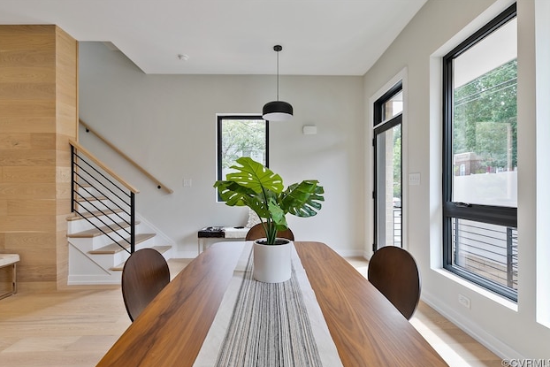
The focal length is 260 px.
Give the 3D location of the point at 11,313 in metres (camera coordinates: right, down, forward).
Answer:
(-2.33, 1.15, 2.27)

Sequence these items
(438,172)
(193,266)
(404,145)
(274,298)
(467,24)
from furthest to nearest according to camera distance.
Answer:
(404,145), (438,172), (467,24), (193,266), (274,298)

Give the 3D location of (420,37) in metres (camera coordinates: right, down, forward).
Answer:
(1.42, -1.43, 2.56)

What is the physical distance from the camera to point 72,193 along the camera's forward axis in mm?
3007

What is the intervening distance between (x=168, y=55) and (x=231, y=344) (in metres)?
3.70

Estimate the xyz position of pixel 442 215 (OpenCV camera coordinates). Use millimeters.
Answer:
(1532, 292, 2376)

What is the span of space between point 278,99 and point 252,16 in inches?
61.5

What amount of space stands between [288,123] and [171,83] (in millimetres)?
1953

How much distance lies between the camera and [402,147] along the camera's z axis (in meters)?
2.88

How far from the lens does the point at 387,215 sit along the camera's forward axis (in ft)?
11.9

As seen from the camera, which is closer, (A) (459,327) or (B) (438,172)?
(A) (459,327)

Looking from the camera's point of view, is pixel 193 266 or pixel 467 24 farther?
pixel 467 24

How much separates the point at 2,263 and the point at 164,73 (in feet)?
10.1

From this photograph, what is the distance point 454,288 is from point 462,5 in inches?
87.5

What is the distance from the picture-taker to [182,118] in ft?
13.5

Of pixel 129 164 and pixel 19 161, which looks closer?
pixel 19 161

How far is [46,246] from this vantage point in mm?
2754

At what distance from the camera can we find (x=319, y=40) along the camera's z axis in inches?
121

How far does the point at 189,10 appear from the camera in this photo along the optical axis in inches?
98.8

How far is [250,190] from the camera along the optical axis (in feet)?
3.58

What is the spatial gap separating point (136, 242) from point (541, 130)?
4007 mm

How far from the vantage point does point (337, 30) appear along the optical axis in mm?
2870

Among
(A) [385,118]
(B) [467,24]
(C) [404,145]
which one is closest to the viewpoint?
(B) [467,24]
